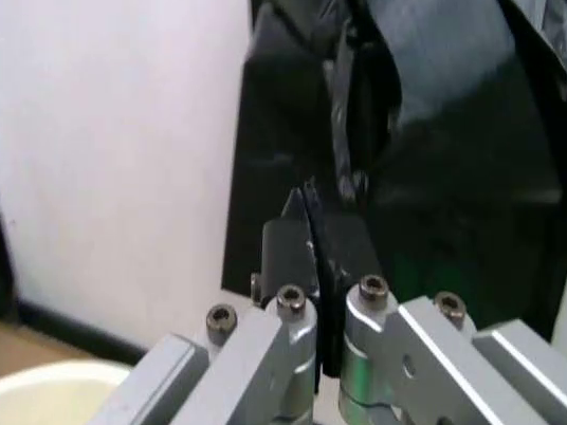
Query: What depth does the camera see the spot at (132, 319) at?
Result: 60.9 cm
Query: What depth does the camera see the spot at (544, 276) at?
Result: 30.3 cm
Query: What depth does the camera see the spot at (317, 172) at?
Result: 34.3 cm
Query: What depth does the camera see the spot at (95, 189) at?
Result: 55.8 cm
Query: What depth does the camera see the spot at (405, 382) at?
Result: 7.8 cm
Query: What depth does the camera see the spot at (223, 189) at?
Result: 46.5 cm
